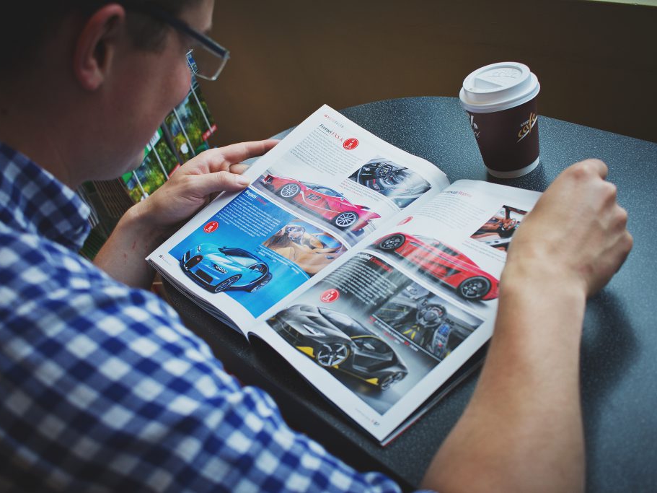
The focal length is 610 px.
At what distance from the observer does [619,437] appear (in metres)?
0.58

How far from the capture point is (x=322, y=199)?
890 mm

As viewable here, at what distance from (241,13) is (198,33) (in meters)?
1.33

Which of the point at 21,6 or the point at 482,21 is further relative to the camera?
the point at 482,21

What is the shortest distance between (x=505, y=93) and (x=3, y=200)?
60 centimetres

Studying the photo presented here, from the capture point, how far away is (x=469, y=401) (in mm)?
598

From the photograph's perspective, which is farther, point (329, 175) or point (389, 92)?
point (389, 92)

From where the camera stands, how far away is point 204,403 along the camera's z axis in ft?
1.65

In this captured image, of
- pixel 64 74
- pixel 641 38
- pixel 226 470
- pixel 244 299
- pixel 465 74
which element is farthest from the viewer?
pixel 465 74

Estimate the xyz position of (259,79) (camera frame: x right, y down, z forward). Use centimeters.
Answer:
(-23, -56, 202)

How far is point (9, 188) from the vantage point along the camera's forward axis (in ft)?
2.01

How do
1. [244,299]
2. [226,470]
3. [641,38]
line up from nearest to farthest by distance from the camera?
1. [226,470]
2. [244,299]
3. [641,38]

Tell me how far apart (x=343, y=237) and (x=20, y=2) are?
0.46 m

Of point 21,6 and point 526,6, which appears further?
point 526,6

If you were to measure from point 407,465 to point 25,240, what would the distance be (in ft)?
1.36

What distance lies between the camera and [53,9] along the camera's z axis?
558 millimetres

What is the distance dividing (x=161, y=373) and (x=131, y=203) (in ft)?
3.64

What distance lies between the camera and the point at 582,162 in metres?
0.72

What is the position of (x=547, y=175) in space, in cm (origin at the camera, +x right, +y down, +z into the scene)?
(31, -10, 87)

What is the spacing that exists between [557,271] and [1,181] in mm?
574

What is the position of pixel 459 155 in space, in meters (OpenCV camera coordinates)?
(0.20, -0.14, 0.94)

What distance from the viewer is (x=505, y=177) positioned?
0.88 metres

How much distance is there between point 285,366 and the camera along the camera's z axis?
0.72 meters
